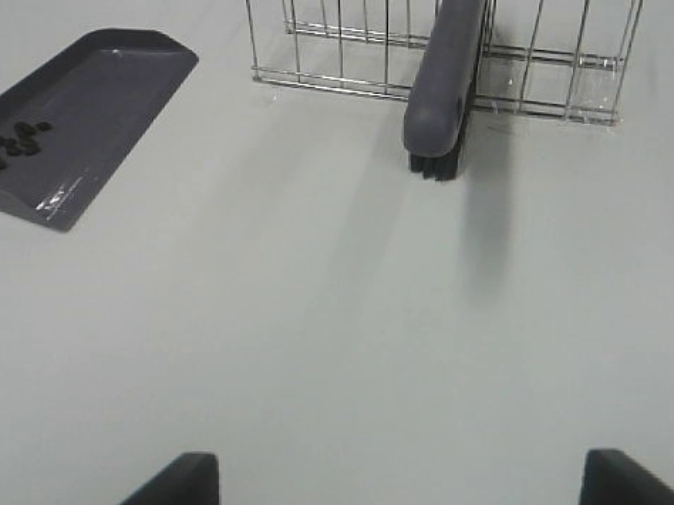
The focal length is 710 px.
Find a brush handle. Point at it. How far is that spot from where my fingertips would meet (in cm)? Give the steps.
Where the fingertips would meet: at (398, 501), depth ≈ 12.0 cm
Brush handle: at (432, 120), depth ≈ 34.8 cm
Ahead = object depth - fingertip depth = 34.8 - 12.0 = 22.8 cm
Right of the fingertips ≈ 1.7 cm
Down from the fingertips ≈ -12.7 cm
Straight-line distance = sqrt(ahead^2 + right^2 + down^2) = sqrt(22.8^2 + 1.7^2 + (-12.7)^2) = 26.2 cm
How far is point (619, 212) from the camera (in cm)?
50.3
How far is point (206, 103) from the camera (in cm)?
57.7
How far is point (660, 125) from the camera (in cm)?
56.6
